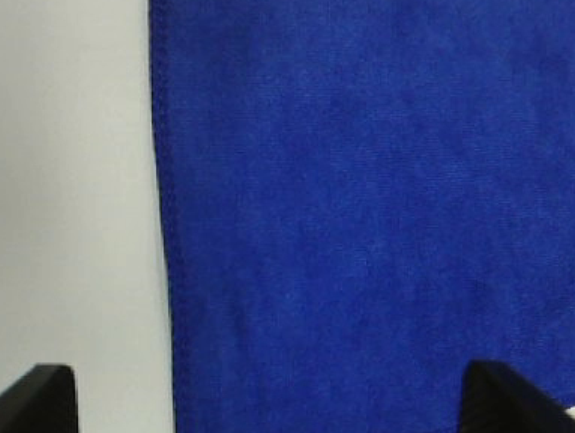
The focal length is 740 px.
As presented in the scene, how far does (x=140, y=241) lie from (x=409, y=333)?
106mm

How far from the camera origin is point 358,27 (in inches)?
10.47

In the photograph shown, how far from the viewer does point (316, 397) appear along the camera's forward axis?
9.79 inches

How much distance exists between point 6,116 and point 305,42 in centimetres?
10.3

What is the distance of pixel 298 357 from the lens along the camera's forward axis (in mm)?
246

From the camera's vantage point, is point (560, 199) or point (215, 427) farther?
point (560, 199)

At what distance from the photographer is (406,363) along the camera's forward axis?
26.8 cm

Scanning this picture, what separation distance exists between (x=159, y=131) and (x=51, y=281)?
0.06 meters

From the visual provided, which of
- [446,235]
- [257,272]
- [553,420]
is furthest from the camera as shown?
[446,235]

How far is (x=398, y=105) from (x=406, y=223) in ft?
0.14

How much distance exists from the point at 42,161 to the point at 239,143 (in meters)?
0.06

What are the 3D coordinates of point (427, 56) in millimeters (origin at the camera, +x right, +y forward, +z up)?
(52, 281, 60)

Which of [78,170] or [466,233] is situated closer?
[78,170]

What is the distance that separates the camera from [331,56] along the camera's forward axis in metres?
0.26

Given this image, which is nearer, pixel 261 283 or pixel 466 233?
pixel 261 283

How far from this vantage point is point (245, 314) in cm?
23.8

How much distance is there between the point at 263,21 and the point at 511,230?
130 millimetres

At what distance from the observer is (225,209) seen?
23.6cm

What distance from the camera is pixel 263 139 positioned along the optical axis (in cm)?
24.4

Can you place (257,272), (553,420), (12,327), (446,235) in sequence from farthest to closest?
(446,235)
(257,272)
(12,327)
(553,420)

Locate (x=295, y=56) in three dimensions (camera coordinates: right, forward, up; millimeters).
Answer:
(3, 252, 54)

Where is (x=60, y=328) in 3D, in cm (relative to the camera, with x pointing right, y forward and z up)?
(-6.4, 20.9, -3.2)

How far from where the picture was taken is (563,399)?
30.8cm
